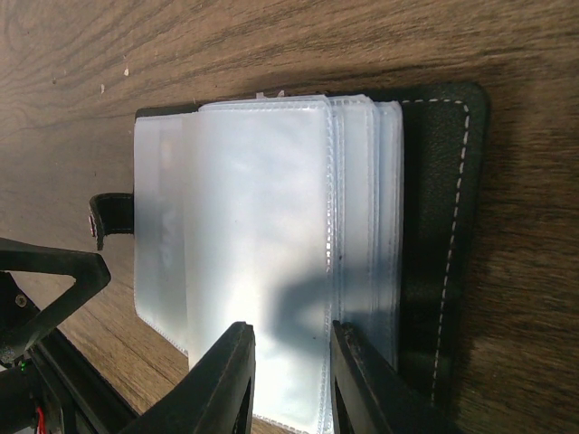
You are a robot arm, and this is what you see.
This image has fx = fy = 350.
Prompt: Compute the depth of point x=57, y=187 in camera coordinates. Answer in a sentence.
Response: I'd estimate 28.2 cm.

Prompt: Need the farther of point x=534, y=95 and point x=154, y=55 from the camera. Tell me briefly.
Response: point x=154, y=55

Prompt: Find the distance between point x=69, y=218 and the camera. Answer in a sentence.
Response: I'd estimate 26.8 cm.

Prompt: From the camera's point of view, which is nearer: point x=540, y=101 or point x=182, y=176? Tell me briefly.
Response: Point x=540, y=101, by the look of it.

